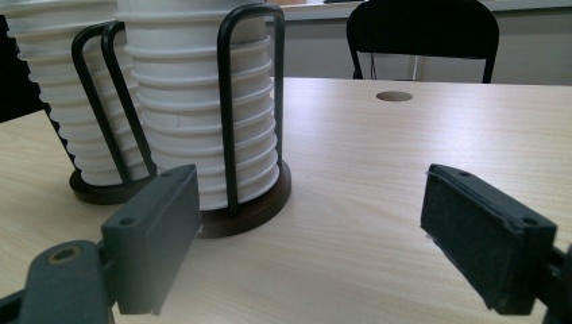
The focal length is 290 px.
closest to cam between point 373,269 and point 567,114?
Point 373,269 is closest.
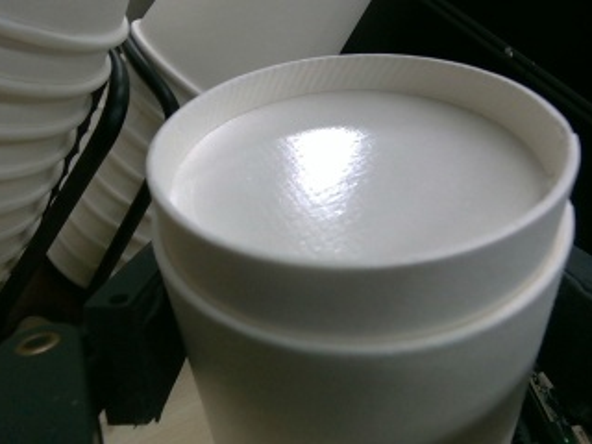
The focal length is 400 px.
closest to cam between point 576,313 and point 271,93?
Point 576,313 is closest.
